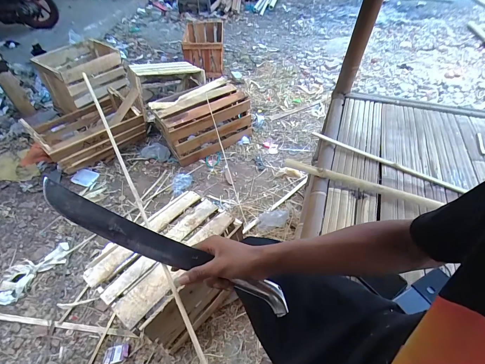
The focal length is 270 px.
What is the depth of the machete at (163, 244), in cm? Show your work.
Endpoints: (44, 192), (288, 307)
Real size ≈ 40.9 cm
Size in pixels = √((288 − 44)² + (307 − 192)²) = 270 px
Distance = focal length × real size ÷ size in pixels = 270 × 40.9 ÷ 270 = 40.9 cm
